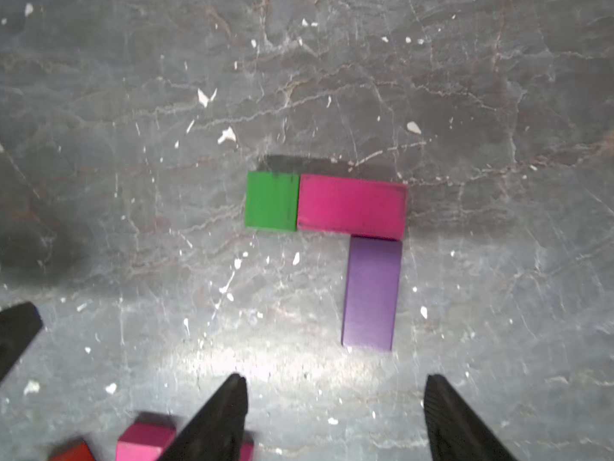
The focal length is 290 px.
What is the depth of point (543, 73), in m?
0.17
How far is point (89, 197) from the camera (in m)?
0.17
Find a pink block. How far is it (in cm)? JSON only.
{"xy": [359, 208], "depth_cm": 16.0}
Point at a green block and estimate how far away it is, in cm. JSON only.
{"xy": [270, 188], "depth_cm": 15.9}
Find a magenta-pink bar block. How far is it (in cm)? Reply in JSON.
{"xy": [250, 448], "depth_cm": 18.4}
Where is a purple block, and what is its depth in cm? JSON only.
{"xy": [373, 270], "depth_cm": 16.2}
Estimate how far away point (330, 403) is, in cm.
18.3
